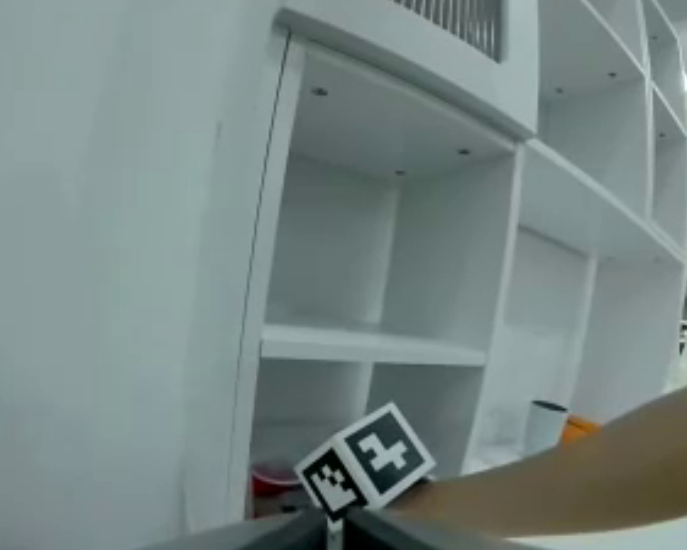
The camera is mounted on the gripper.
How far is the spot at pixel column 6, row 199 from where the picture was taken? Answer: Roughly 35.8 cm.
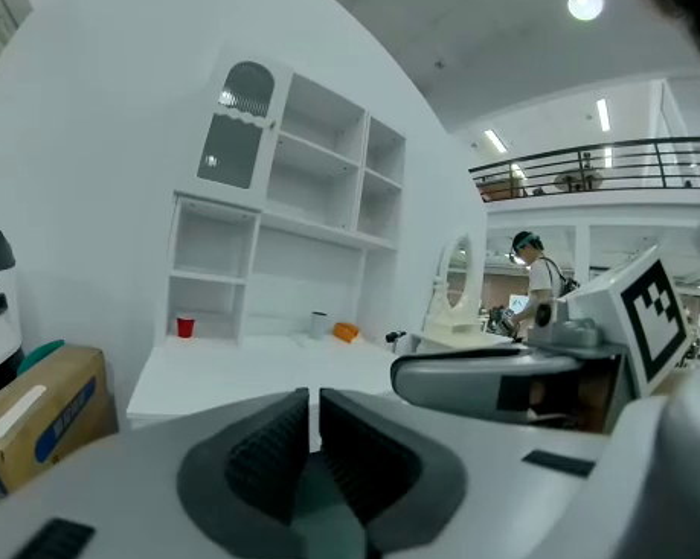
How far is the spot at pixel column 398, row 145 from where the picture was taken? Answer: Roughly 116.8 cm.
